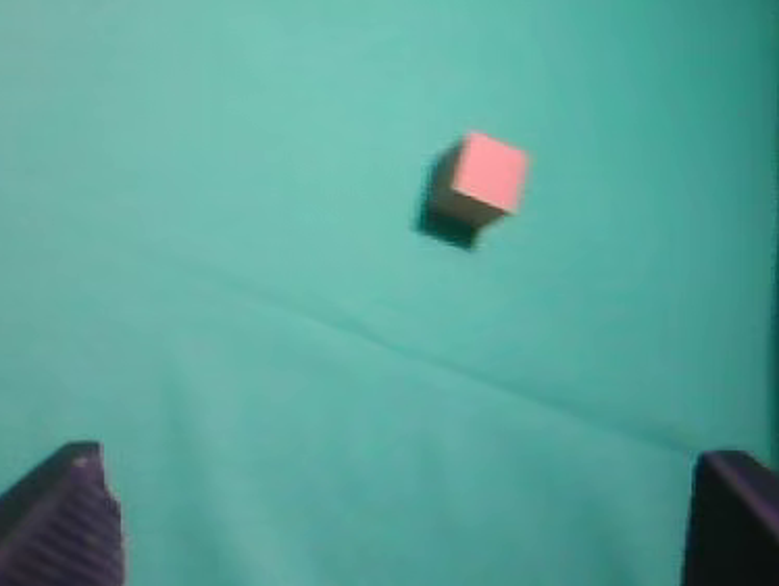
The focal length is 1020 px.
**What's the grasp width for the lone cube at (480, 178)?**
The lone cube at (480, 178): about 3.9 cm.

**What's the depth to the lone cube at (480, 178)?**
44.7 cm, roughly.

